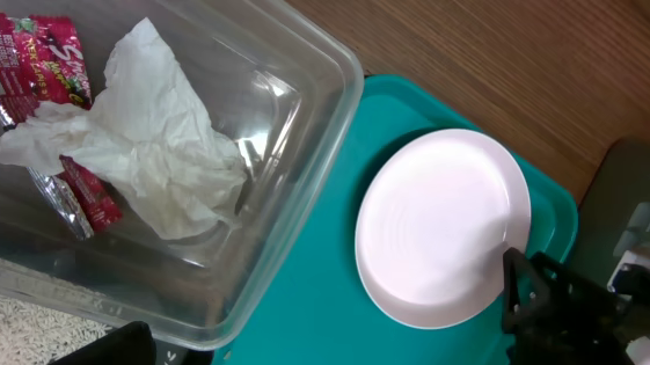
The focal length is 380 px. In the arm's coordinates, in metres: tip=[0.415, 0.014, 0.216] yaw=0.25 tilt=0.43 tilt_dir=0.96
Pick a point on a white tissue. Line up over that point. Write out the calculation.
White tissue: pixel (145, 140)
Going straight down, the gripper lands at: (243, 203)
Offset right in the picture ≈ -0.064 m
Offset up in the picture ≈ 0.048 m
Picture right, in the arm's axes = (cos(yaw), sin(yaw)) = (cos(0.25), sin(0.25)) = (0.969, 0.247)
Picture up, in the arm's axes = (-sin(yaw), cos(yaw)) = (-0.247, 0.969)
Move = offset right × picture right + offset up × picture up = -0.064 × (0.969, 0.247) + 0.048 × (-0.247, 0.969) = (-0.074, 0.031) m
Goal = tip + move = (0.415, 0.014) + (-0.074, 0.031) = (0.341, 0.045) m
Length of the move = √((-0.074)² + 0.031²) = 0.080 m
Lined up before the move (within 0.02 m)? 0.080 ≥ 0.02, so no
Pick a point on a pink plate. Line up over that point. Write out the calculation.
Pink plate: pixel (444, 214)
Going straight down, the gripper lands at: (243, 203)
Offset right in the picture ≈ 0.184 m
Offset up in the picture ≈ -0.018 m
Picture right, in the arm's axes = (cos(yaw), sin(yaw)) = (cos(0.25), sin(0.25)) = (0.969, 0.247)
Picture up, in the arm's axes = (-sin(yaw), cos(yaw)) = (-0.247, 0.969)
Move = offset right × picture right + offset up × picture up = 0.184 × (0.969, 0.247) + (-0.018) × (-0.247, 0.969) = (0.183, 0.028) m
Goal = tip + move = (0.415, 0.014) + (0.183, 0.028) = (0.598, 0.042) m
Length of the move = √(0.183² + 0.028²) = 0.185 m
Lined up before the move (within 0.02 m)? 0.185 ≥ 0.02, so no
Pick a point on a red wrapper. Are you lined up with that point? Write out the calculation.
Red wrapper: pixel (24, 50)
Going straight down, the gripper lands at: (243, 203)
Offset right in the picture ≈ -0.125 m
Offset up in the picture ≈ 0.100 m
Picture right, in the arm's axes = (cos(yaw), sin(yaw)) = (cos(0.25), sin(0.25)) = (0.969, 0.247)
Picture up, in the arm's axes = (-sin(yaw), cos(yaw)) = (-0.247, 0.969)
Move = offset right × picture right + offset up × picture up = -0.125 × (0.969, 0.247) + 0.100 × (-0.247, 0.969) = (-0.146, 0.066) m
Goal = tip + move = (0.415, 0.014) + (-0.146, 0.066) = (0.269, 0.080) m
Length of the move = √((-0.146)² + 0.066²) = 0.160 m
Lined up (within 0.02 m)? 0.160 ≥ 0.02, so no
